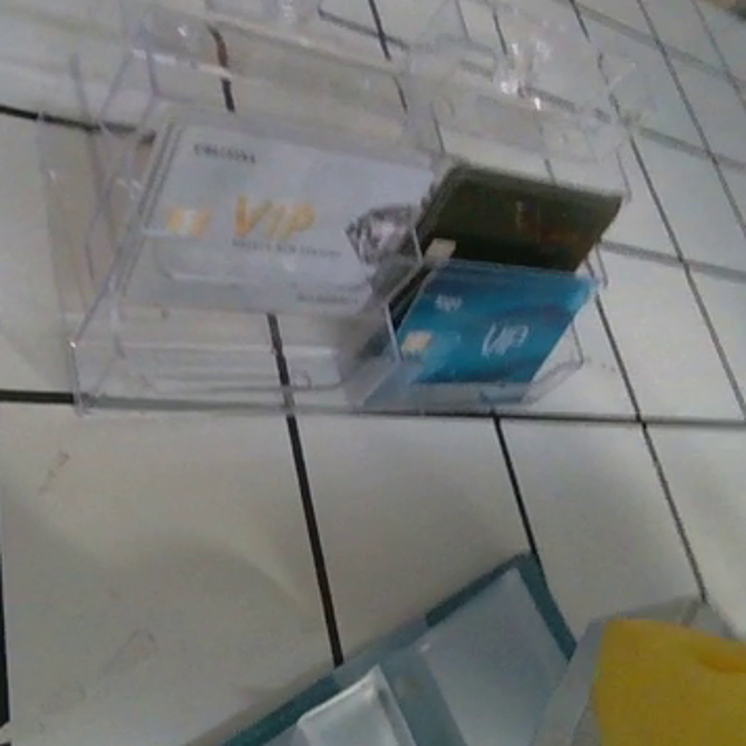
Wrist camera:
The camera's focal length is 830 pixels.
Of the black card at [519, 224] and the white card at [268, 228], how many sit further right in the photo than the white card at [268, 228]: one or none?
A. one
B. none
A.
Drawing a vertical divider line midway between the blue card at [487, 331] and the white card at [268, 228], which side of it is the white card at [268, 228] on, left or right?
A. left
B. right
A.
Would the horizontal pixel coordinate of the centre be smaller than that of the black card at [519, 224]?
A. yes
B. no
A.
